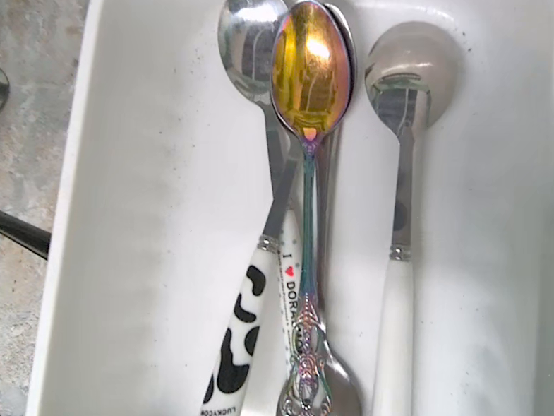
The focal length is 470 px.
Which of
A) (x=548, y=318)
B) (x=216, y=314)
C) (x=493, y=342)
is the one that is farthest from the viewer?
(x=216, y=314)

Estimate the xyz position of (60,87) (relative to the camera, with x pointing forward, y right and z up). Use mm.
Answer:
(245, -113, 60)

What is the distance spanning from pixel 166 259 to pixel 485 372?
140 mm

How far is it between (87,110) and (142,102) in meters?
0.034

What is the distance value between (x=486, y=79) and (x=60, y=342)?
189 millimetres

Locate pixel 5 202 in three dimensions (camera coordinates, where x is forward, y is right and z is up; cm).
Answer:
(25.0, -14.3, 0.4)

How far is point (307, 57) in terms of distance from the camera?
198mm

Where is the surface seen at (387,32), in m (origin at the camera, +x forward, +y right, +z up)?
(0.203, 0.048, 0.071)

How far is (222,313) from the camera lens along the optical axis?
0.713 feet

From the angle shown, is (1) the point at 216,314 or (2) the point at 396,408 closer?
(2) the point at 396,408

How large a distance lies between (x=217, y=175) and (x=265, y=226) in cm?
3.4

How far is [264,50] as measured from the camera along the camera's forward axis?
20.9 centimetres

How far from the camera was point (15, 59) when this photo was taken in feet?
0.828

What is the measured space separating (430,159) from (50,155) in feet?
0.615

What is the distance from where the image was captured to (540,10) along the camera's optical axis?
5.76 inches

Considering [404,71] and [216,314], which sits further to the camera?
[216,314]

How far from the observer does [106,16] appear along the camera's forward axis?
179 mm

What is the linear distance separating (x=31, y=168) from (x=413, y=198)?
0.192 metres

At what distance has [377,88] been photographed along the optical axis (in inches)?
7.86

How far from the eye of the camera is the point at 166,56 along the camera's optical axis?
0.216 metres

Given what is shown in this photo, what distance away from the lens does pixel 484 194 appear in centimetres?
19.1

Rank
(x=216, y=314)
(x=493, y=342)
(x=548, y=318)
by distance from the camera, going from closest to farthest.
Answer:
1. (x=548, y=318)
2. (x=493, y=342)
3. (x=216, y=314)
